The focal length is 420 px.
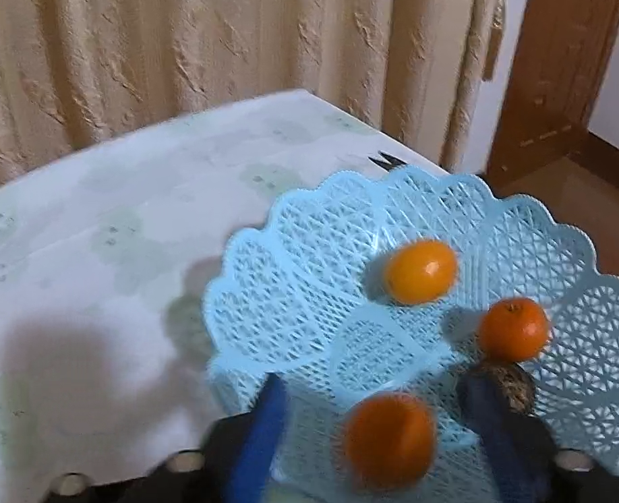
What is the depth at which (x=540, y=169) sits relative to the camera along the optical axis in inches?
72.64

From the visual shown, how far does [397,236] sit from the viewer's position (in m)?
0.260

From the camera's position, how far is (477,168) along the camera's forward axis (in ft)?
4.754

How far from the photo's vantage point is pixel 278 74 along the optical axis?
2.376 feet

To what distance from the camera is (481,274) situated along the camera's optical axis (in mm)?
243

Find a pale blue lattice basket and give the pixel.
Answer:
[586,363]

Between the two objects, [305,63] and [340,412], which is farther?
[305,63]

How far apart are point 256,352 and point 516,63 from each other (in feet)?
4.686

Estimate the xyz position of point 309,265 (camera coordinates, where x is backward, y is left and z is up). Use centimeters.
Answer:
(-24.0, 0.0, -0.8)

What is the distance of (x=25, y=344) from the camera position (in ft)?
0.740

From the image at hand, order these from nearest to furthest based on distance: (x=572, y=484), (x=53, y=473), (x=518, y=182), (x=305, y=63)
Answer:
1. (x=572, y=484)
2. (x=53, y=473)
3. (x=305, y=63)
4. (x=518, y=182)

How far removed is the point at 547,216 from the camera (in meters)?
0.221

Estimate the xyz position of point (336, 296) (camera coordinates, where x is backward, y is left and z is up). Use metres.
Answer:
(-0.242, -0.015, -0.026)

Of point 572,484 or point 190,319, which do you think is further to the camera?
point 190,319

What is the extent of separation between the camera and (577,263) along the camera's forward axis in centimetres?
20.4

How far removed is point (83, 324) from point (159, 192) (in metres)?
0.141

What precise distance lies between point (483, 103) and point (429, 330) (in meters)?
1.258

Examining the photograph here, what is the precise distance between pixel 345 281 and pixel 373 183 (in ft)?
0.209
